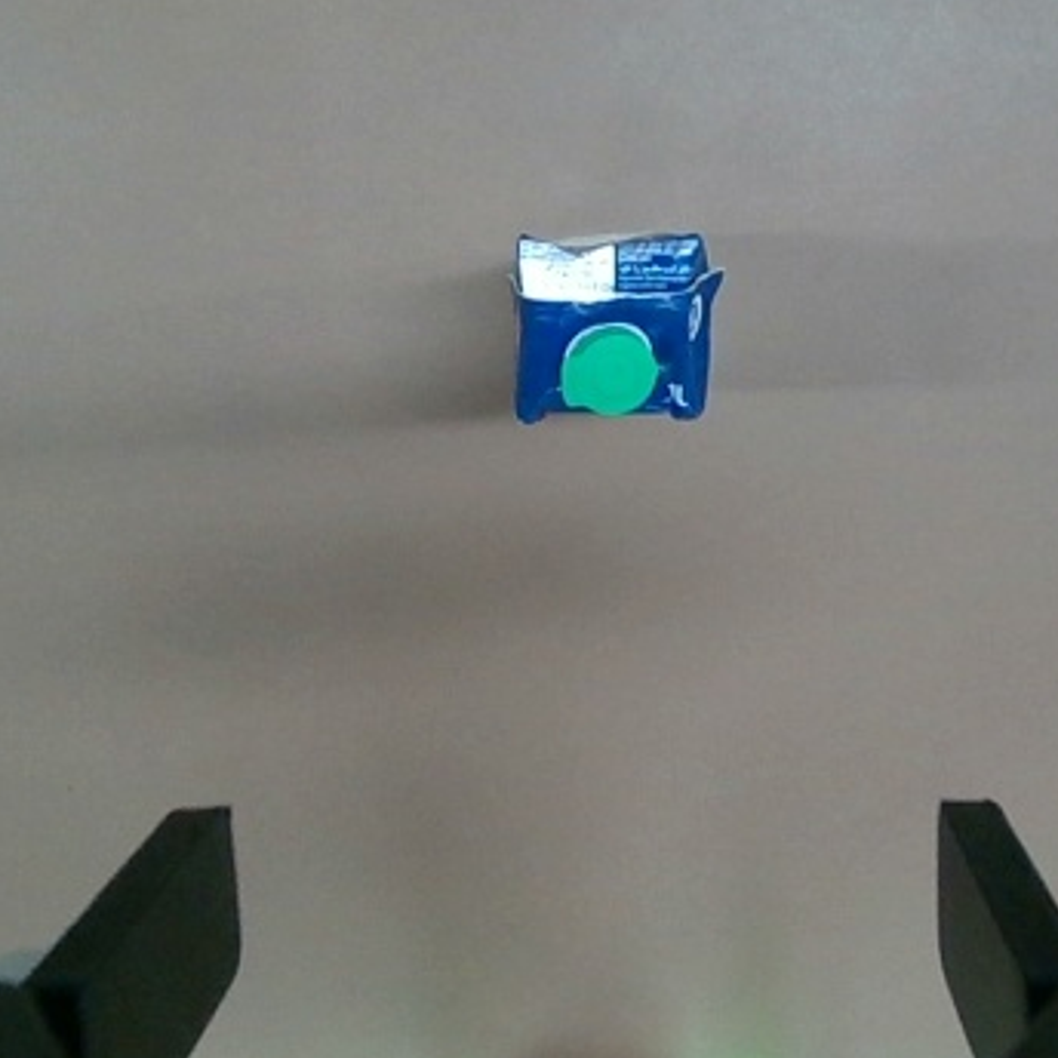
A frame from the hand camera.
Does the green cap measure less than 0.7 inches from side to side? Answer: No.
